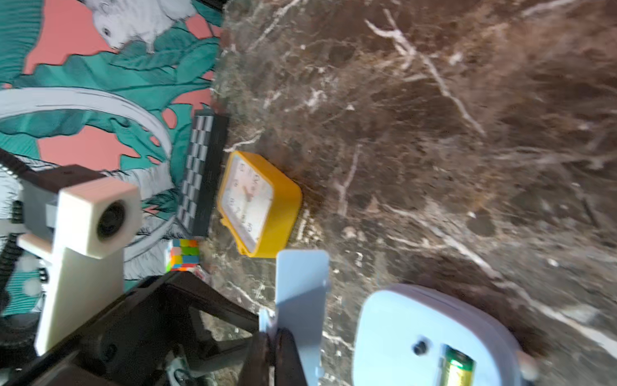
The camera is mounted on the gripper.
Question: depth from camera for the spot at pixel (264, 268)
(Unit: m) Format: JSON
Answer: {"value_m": 0.392}

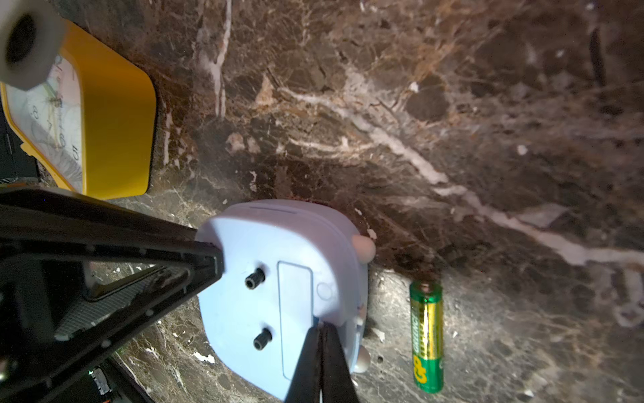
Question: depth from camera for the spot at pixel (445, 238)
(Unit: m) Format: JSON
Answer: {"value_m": 0.102}

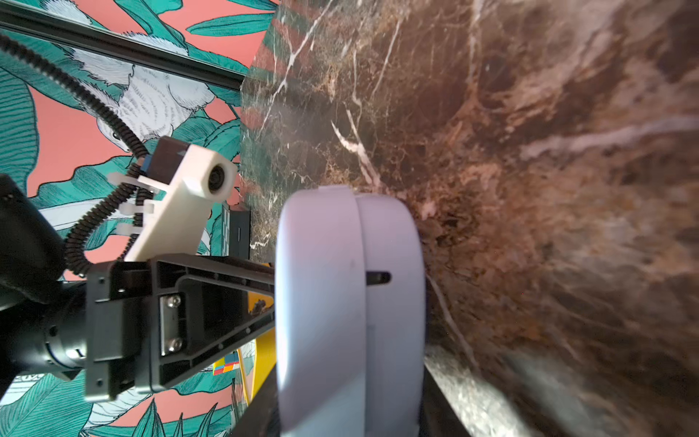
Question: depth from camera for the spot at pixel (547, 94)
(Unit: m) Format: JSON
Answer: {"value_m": 0.074}

